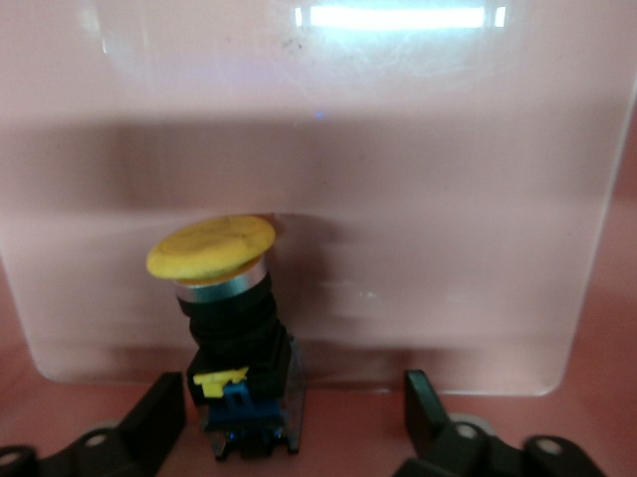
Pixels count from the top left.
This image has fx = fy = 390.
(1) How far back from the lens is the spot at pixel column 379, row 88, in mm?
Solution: 119 millimetres
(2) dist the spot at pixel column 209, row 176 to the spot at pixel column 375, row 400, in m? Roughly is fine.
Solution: 0.11 metres
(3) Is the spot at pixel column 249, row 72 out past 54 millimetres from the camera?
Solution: yes
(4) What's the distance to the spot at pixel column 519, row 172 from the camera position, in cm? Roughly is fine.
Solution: 13 centimetres
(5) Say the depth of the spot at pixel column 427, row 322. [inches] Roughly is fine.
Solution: 6 inches
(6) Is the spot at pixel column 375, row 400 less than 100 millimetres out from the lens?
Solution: no
